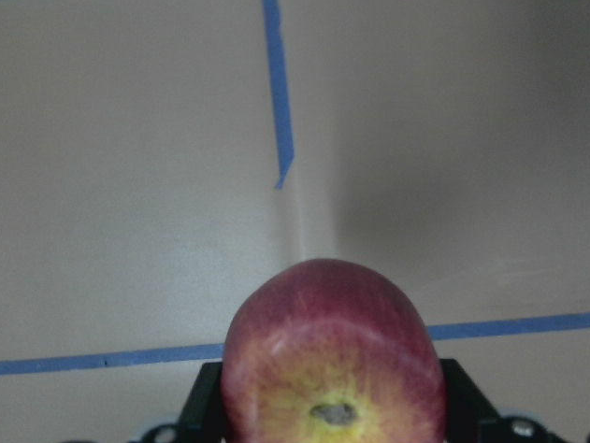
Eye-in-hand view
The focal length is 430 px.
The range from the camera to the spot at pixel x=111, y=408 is 29.7 cm.
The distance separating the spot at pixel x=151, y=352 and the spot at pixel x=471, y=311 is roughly 20.6 cm.
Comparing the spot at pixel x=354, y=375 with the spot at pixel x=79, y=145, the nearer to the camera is the spot at pixel x=354, y=375.
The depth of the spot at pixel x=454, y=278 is 26.1 cm.
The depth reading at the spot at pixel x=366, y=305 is 13.4 cm.
